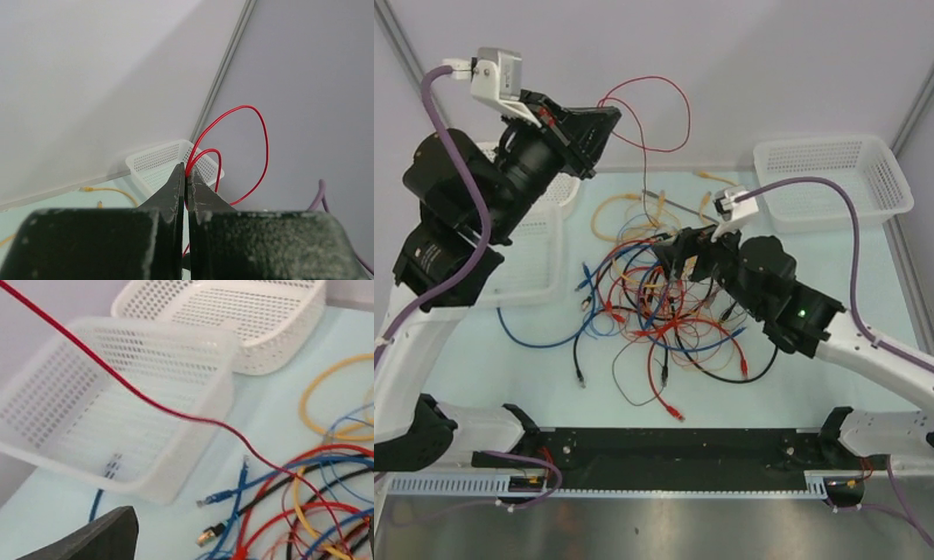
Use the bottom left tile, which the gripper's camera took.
Q: the depth at pixel 291,533? Give it in cm. No need to be exact.
A: 49 centimeters
Q: how far is it pixel 311,403 to pixel 147,444
Give it in cm. No need to be exact.
A: 25 centimeters
Q: Depth to pixel 311,403, please. Give it in cm. No need to be exact.
A: 60 centimeters
